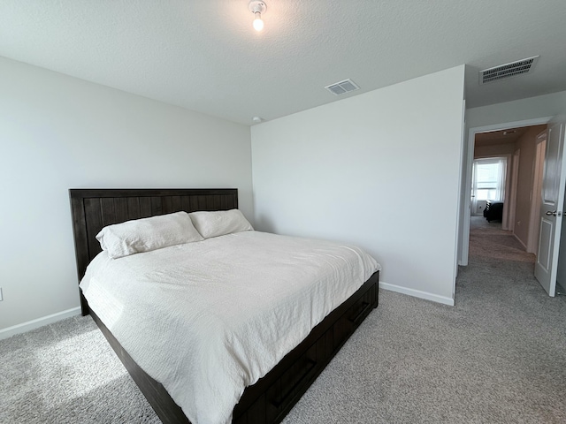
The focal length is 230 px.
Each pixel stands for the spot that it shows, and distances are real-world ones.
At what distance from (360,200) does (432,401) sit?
2009mm

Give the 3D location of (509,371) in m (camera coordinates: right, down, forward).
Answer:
(1.50, 1.05, 1.51)

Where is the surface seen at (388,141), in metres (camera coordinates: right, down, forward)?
(1.21, -0.81, 2.62)

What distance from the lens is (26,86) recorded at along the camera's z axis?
1.97m

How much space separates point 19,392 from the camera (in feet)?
4.62

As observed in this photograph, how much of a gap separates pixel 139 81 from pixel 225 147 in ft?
4.62

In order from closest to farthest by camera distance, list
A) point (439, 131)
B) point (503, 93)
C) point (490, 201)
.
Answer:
point (439, 131) < point (503, 93) < point (490, 201)

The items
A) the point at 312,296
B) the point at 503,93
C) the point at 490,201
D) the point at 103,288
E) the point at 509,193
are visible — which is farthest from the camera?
the point at 490,201

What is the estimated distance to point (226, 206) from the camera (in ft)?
11.6

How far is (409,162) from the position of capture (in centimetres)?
251

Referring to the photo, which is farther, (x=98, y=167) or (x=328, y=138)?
(x=328, y=138)

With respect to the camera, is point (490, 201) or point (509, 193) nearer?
point (509, 193)

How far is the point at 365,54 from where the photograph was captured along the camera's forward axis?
1928 mm

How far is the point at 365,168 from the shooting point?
9.22 ft

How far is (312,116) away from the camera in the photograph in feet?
10.5

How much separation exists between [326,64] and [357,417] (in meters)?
2.59

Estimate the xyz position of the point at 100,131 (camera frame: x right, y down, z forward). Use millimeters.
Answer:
(-1890, -837, 2363)

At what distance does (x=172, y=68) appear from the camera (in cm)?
207

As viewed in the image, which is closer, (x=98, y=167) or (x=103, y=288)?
(x=103, y=288)

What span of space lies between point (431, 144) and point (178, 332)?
2.71m

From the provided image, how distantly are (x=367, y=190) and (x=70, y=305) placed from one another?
343 cm

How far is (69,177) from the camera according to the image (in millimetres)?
2203

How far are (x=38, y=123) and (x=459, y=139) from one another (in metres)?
3.88
